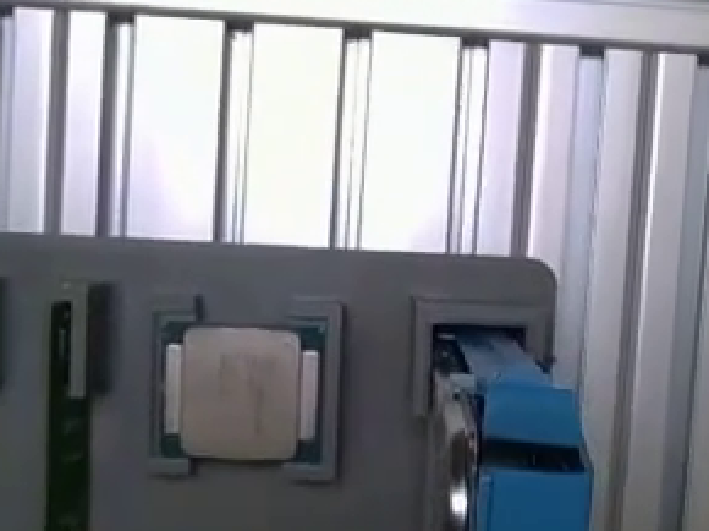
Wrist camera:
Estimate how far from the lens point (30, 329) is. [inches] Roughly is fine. 13 inches
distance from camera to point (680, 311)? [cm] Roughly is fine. 33 centimetres
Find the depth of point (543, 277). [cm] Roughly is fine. 32 centimetres
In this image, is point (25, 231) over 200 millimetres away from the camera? yes
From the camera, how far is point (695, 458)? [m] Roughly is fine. 0.32 metres
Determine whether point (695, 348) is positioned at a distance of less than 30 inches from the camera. yes
